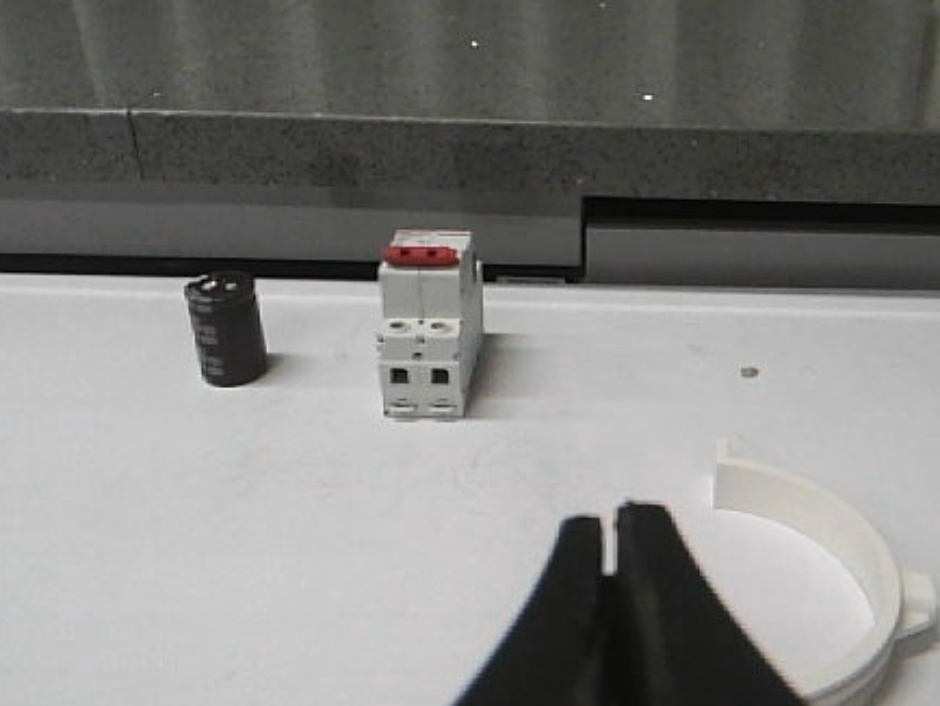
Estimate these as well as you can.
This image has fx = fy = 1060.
Input: In the camera's image, would moving the black cylinder @ x=226, y=317 straight to the right head it toward the breaker?
Output: yes
Input: Which side of the breaker, left or right in the camera view, faces away from the black cylinder @ x=226, y=317?
Output: right
